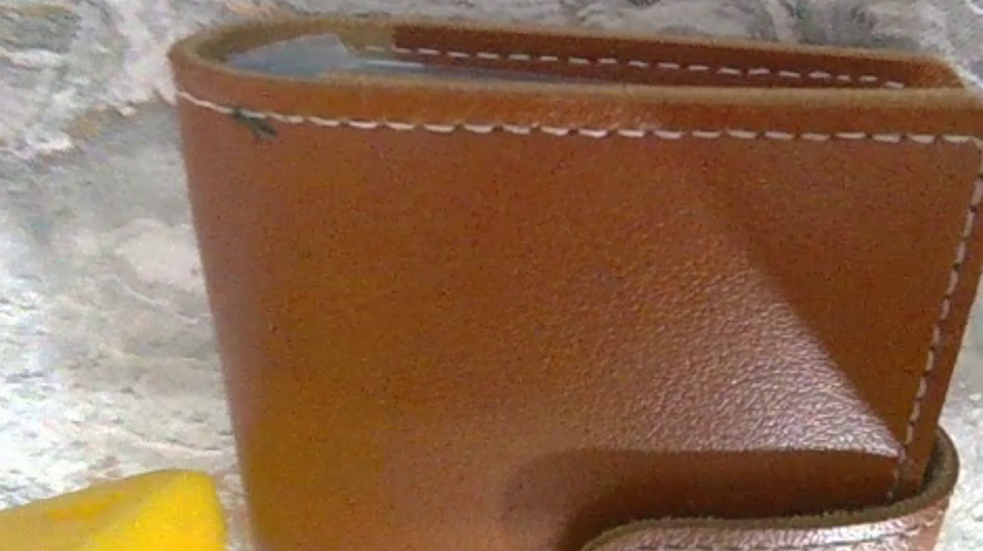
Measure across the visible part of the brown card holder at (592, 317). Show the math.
Real size ≈ 6.6 cm
Edge pixels: (225, 364), (952, 364)
Apparent size = 952 - 225 = 727 px
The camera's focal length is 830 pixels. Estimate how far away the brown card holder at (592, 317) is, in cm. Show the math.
Depth = focal length * real size / apparent size = 830 * 6.6 / 727 = 7.5 cm
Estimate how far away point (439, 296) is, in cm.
6.8
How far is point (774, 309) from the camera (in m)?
0.07
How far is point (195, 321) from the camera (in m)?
0.10
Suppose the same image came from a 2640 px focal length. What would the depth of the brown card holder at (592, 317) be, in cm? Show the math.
Depth = focal length * real size / apparent size = 2640 * 6.6 / 727 = 24.0 cm
